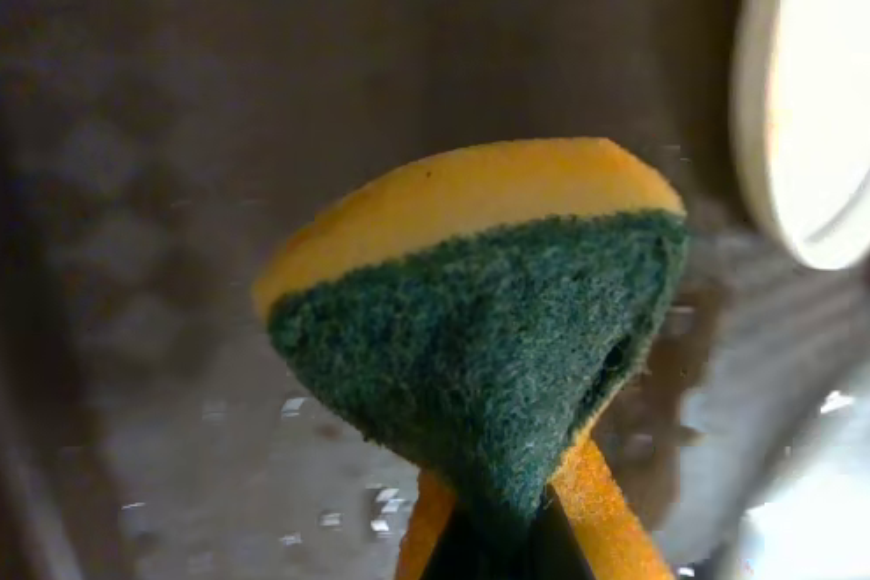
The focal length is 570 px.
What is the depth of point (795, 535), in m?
0.316
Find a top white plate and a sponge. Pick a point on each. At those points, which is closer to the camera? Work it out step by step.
Top white plate: at (849, 58), depth ≈ 28.1 cm
Sponge: at (463, 297), depth ≈ 6.9 cm
Depths: 6.9 < 28.1
Answer: sponge
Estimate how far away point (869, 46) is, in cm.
28.8
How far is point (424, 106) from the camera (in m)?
0.153
